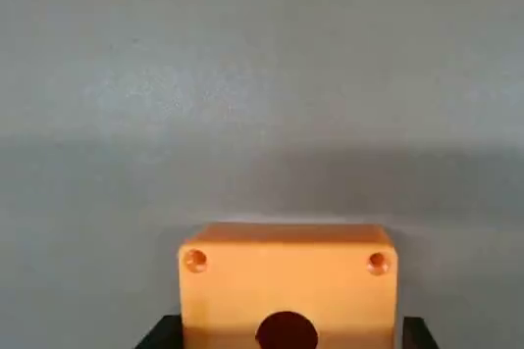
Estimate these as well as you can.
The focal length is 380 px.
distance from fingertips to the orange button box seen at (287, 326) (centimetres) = 2.0
